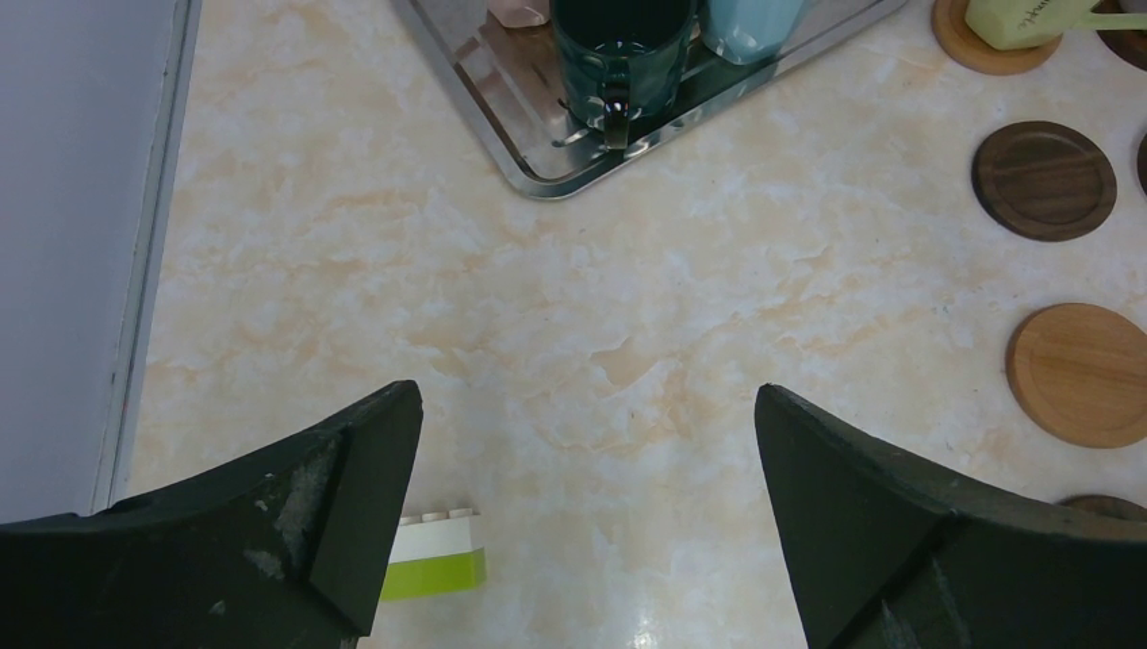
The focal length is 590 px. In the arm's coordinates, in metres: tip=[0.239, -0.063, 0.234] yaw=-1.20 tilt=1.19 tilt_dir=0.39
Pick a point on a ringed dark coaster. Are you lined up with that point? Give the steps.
Ringed dark coaster: pixel (1040, 168)
Going straight down, the gripper lands at: (601, 468)
Offset right in the picture ≈ 0.302 m
Offset up in the picture ≈ 0.196 m
Picture right, in the arm's axes = (cos(yaw), sin(yaw)) = (cos(-1.20), sin(-1.20)) = (0.362, -0.932)
Picture up, in the arm's axes = (-sin(yaw), cos(yaw)) = (0.932, 0.362)
Move = offset right · picture right + offset up · picture up = 0.302 · (0.362, -0.932) + 0.196 · (0.932, 0.362) = (0.292, -0.211) m
Target = tip + move = (0.239, -0.063) + (0.292, -0.211) = (0.531, -0.274) m
Distance to move = √(0.292² + (-0.211)²) = 0.360 m
Lined up (within 0.02 m)? 0.360 ≥ 0.02, so no
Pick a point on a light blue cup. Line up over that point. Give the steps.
Light blue cup: pixel (743, 41)
Going straight down, the gripper lands at: (601, 468)
Offset right in the picture ≈ 0.101 m
Offset up in the picture ≈ 0.283 m
Picture right, in the arm's axes = (cos(yaw), sin(yaw)) = (cos(-1.20), sin(-1.20)) = (0.362, -0.932)
Picture up, in the arm's axes = (-sin(yaw), cos(yaw)) = (0.932, 0.362)
Move = offset right · picture right + offset up · picture up = 0.101 · (0.362, -0.932) + 0.283 · (0.932, 0.362) = (0.300, 0.008) m
Target = tip + move = (0.239, -0.063) + (0.300, 0.008) = (0.539, -0.055) m
Distance to move = √(0.300² + 0.008²) = 0.300 m
Already lined up (within 0.02 m)? 0.300 ≥ 0.02, so no
